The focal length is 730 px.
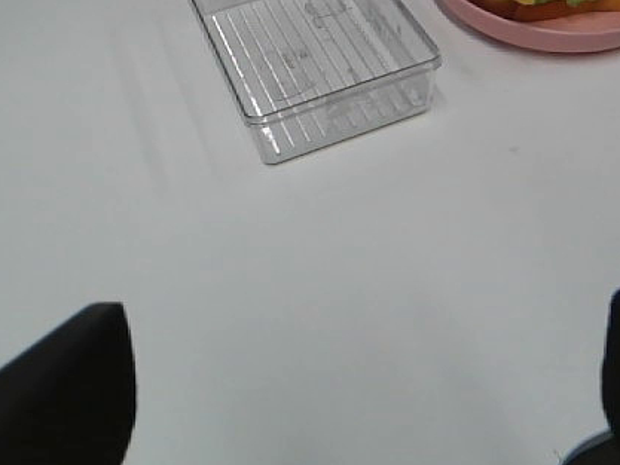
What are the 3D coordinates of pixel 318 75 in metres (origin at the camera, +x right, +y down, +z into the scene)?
(0.006, -0.114, 0.524)

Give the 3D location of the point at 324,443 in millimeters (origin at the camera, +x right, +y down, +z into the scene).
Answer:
(8, 101, 368)

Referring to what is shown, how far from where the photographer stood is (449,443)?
361 millimetres

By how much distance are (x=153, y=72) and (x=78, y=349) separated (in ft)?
1.52

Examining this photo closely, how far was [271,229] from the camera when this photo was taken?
447mm

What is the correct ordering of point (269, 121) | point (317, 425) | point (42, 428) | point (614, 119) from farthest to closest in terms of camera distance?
point (614, 119) > point (269, 121) > point (317, 425) > point (42, 428)

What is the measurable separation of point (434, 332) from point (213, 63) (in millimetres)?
269

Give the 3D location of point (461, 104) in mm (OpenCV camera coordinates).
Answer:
(104, -87, 493)

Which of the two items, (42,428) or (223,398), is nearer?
(42,428)

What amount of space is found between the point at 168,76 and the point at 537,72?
26.7 cm

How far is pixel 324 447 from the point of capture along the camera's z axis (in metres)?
0.37

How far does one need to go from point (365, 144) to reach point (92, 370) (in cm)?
38.5

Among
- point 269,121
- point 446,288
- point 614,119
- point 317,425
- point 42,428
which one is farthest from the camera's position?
point 614,119

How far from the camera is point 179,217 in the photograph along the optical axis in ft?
1.51

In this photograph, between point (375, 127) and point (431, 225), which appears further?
point (375, 127)

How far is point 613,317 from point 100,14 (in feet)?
1.81

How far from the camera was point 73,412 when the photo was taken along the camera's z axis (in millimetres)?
103

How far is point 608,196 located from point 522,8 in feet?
0.54

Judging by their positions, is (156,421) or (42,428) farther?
(156,421)

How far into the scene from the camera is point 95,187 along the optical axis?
48.0 cm

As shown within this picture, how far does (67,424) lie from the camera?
10.2cm

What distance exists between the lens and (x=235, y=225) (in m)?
0.45

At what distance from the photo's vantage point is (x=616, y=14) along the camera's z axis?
524 mm
